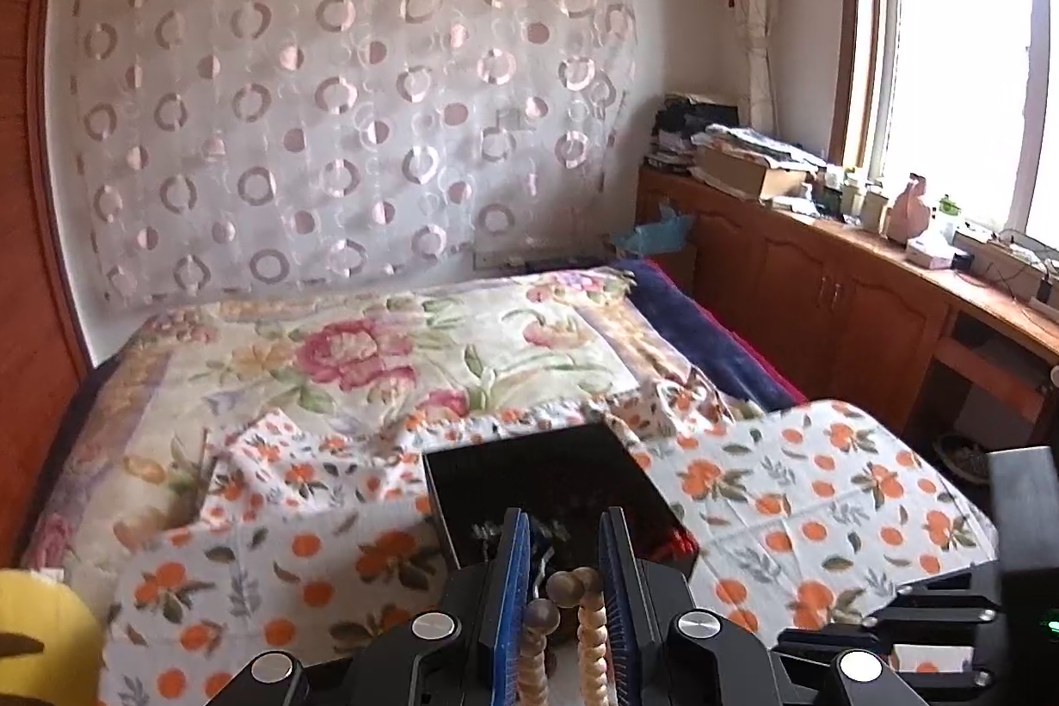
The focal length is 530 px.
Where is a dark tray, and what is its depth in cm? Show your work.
Position in the image: (563, 476)
Endpoints: (429, 494), (664, 500)
Apparent size = √((664 - 429)² + (500 - 494)²) = 235 px
Real size ≈ 15.0 cm
Depth = focal length × real size / apparent size = 530 × 15.0 / 235 = 33.8 cm
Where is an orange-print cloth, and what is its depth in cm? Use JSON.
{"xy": [812, 512], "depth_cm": 37.6}
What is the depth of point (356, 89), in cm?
160.4
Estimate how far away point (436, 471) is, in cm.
33.0
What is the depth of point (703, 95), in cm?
208.8
